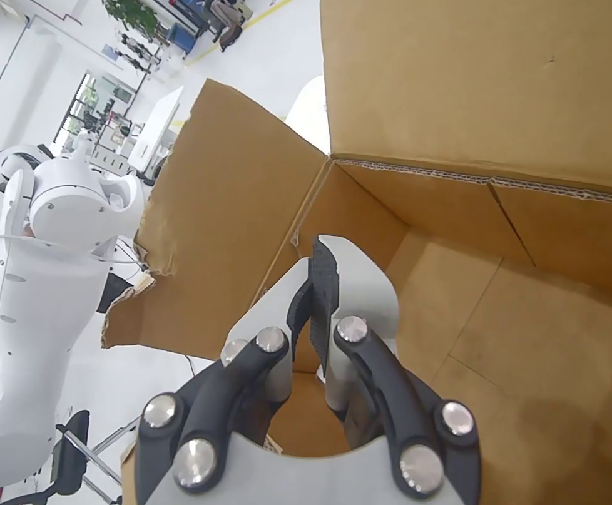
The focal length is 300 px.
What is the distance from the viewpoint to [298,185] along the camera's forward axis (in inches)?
10.84

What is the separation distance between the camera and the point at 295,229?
287mm

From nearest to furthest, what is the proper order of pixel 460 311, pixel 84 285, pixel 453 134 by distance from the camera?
pixel 453 134 < pixel 460 311 < pixel 84 285

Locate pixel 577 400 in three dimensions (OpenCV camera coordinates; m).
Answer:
(0.208, 0.113, 0.206)

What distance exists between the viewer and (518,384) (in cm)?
23.8

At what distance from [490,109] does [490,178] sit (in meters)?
0.038

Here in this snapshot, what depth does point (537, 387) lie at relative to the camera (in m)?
0.227

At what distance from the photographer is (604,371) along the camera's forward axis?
7.86 inches

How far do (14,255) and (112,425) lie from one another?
2.760 m

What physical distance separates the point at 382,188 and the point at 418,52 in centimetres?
12.4

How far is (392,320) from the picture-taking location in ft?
0.306

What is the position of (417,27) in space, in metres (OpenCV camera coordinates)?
(0.060, -0.123, 0.158)

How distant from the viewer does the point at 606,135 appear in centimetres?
10.9

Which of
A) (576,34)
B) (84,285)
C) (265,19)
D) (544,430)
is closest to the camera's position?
(576,34)

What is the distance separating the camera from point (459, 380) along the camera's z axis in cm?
27.2

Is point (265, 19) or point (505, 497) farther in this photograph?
point (265, 19)

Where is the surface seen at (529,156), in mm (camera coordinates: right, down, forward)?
(107, -46, 137)

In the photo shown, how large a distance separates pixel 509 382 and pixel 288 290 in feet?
0.815

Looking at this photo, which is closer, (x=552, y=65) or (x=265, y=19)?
(x=552, y=65)

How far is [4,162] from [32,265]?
1.787 metres

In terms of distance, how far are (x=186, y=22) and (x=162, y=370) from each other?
5.750m

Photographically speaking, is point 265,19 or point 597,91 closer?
point 597,91

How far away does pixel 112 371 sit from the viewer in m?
2.775
